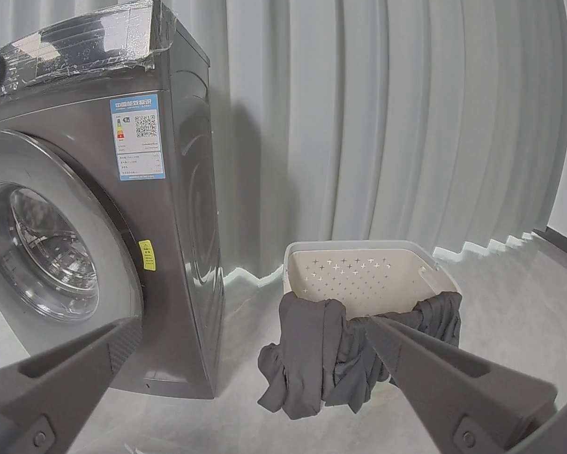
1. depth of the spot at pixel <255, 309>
89.9 cm.
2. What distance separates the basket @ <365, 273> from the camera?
70.6 cm.
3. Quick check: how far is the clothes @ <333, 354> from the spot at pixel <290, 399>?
16.9 cm.
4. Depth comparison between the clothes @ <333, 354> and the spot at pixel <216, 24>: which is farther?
The spot at pixel <216, 24>.
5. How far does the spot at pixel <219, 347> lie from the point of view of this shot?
70.3 cm.
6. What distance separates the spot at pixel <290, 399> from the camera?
49.2 cm.
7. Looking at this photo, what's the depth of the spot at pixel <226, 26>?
64.8 cm.
